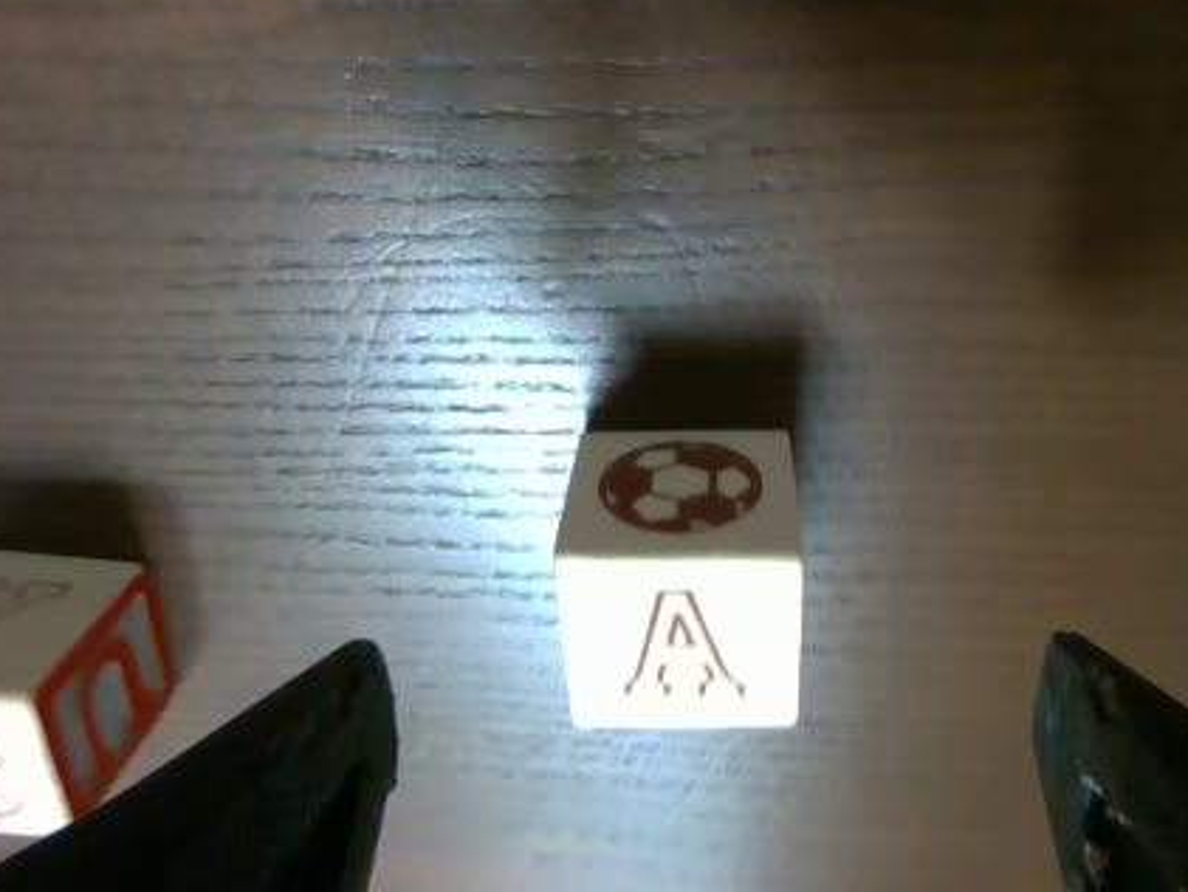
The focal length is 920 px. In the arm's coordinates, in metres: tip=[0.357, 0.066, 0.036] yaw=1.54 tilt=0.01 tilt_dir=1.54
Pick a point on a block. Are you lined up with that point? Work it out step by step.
Block: at (678, 543)
Spot straight below the gripper: (695, 604)
Gap right in the image ≈ -0.002 m
Gap up in the image ≈ 0.007 m
Image right, in the arm's axes = (cos(yaw), sin(yaw)) = (cos(1.54), sin(1.54)) = (0.031, 1.000)
Image up, in the arm's axes = (-sin(yaw), cos(yaw)) = (-1.000, 0.031)
Move = gap right × image right + gap up × image up = -0.002 × (0.031, 1.000) + 0.007 × (-1.000, 0.031) = (-0.007, -0.002) m
Target = tip + move = (0.357, 0.066) + (-0.007, -0.002) = (0.350, 0.064) m
Length of the move = √((-0.007)² + (-0.002)²) = 0.007 m
Lined up (within 0.02 m)? 0.007 < 0.02, so yes
